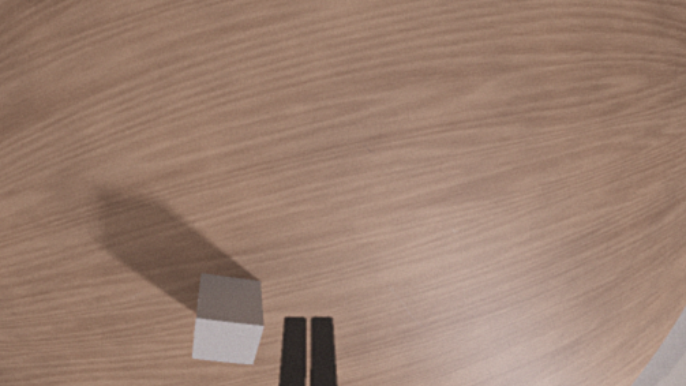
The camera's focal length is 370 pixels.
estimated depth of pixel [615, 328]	0.289 m
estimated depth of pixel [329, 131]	0.131 m
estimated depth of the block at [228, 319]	0.131 m
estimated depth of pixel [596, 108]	0.153 m
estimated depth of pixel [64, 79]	0.098 m
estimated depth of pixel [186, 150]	0.121 m
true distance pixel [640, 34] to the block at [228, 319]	0.235 m
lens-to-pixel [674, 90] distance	0.162 m
